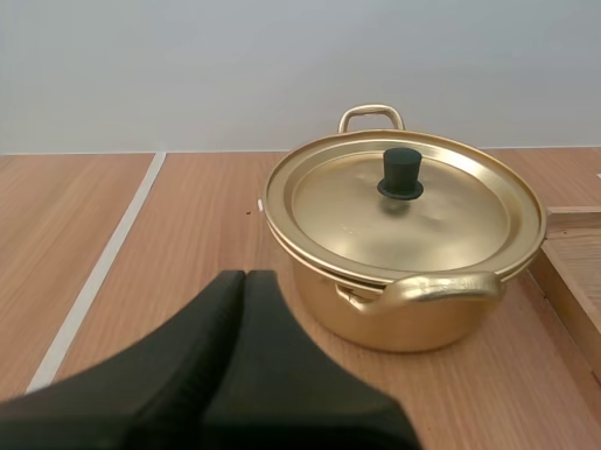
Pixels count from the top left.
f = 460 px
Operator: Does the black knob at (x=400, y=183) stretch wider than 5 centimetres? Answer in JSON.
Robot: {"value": false}
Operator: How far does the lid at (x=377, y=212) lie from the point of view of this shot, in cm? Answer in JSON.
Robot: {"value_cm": 26.4}
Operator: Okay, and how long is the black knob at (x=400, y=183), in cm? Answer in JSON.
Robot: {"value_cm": 3.1}
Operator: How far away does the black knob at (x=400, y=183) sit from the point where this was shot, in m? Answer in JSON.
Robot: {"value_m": 0.274}
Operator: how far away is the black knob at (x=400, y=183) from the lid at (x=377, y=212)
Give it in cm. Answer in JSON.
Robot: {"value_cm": 2.5}
